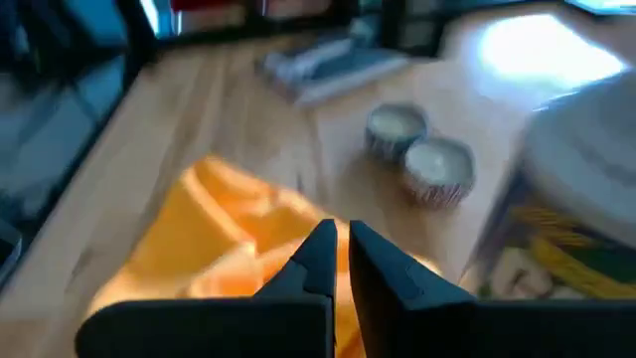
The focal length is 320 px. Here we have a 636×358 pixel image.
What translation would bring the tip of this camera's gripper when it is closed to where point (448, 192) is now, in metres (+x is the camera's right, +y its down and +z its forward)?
(0.090, -0.008, 0.137)

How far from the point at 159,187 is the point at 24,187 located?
6.09 inches

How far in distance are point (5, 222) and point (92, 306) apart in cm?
17.9

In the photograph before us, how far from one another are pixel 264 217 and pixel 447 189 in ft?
0.473

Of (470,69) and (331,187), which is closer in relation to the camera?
(331,187)

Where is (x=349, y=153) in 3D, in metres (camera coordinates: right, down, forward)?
(0.032, -0.027, 0.339)

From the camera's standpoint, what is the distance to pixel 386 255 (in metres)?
0.077

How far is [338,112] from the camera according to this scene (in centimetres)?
39.6

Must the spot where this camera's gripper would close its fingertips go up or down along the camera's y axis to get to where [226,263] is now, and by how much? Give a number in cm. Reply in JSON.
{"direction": "down", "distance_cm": 3.1}

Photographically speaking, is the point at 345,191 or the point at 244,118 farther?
the point at 244,118

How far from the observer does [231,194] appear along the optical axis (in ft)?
0.931

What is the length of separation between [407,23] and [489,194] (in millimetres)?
171

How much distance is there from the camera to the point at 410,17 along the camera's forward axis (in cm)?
18.4

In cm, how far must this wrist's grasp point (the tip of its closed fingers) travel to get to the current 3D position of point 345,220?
16.8

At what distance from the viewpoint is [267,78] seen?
482 millimetres

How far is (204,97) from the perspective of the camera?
46.6 cm

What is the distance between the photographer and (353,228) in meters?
0.095

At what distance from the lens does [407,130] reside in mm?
308

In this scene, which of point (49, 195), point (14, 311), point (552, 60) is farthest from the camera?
point (552, 60)

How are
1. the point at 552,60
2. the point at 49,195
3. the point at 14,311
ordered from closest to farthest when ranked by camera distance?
1. the point at 14,311
2. the point at 49,195
3. the point at 552,60

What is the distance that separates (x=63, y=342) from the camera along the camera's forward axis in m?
0.226

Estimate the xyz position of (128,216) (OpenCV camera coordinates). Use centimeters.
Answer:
(-18.6, 3.6, 31.0)

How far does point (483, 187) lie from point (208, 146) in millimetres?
297

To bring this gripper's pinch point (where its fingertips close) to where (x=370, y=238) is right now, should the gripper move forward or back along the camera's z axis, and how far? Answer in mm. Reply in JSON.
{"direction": "back", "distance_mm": 22}

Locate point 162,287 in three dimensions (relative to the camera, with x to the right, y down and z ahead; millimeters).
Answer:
(-111, 77, 224)

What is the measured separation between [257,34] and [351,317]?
551mm

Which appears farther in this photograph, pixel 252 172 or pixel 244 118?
pixel 244 118
